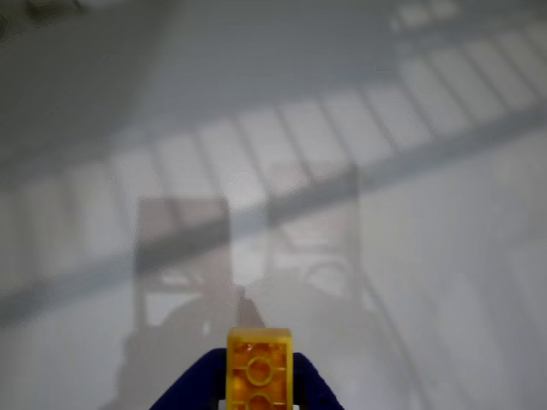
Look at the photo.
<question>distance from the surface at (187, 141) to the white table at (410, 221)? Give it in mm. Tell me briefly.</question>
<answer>About 161 mm.</answer>
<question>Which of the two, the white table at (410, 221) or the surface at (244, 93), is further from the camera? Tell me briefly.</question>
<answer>That would be the surface at (244, 93).</answer>
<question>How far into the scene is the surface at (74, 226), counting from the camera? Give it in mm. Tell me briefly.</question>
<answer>It's about 191 mm away.</answer>
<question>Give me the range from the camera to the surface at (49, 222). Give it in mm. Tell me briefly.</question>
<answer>Roughly 192 mm.</answer>
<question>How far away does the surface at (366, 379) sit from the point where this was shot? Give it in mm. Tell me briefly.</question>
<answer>Maybe 162 mm.</answer>
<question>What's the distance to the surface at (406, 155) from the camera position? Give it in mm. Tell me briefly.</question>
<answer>205 mm, roughly.</answer>
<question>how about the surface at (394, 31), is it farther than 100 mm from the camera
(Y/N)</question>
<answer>Y.</answer>
